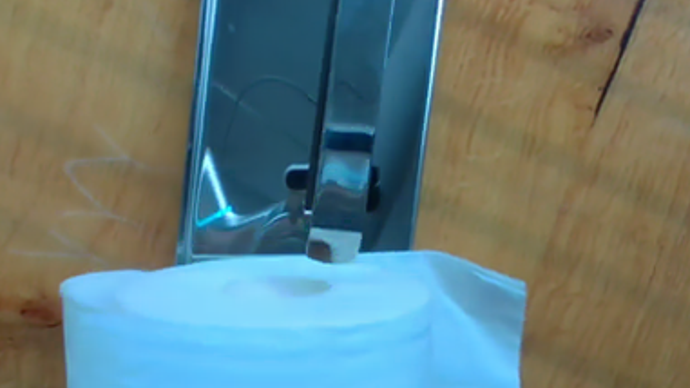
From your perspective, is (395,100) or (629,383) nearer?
(395,100)

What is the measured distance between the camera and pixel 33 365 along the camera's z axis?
0.33 metres

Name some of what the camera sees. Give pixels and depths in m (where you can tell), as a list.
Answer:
- roll (288,350)
- shelf (263,80): 0.338 m
- bar (345,80): 0.273 m

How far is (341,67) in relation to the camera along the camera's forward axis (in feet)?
0.90

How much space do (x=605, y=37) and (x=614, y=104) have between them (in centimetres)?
3.0

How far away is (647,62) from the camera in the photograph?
37.5 centimetres

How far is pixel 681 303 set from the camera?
380mm

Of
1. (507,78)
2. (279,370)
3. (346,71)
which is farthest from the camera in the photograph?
(507,78)

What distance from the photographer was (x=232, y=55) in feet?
1.10

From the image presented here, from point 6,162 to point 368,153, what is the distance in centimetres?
15.7

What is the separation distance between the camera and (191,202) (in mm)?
333

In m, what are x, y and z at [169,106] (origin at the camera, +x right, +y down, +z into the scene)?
(-0.074, -0.037, 0.340)

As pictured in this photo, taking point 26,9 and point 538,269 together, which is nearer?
point 26,9

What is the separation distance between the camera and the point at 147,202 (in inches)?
13.34

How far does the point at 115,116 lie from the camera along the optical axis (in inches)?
13.23

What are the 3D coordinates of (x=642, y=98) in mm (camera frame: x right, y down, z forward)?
(131, -42, 375)

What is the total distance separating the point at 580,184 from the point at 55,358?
23.9 cm

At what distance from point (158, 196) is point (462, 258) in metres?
0.14
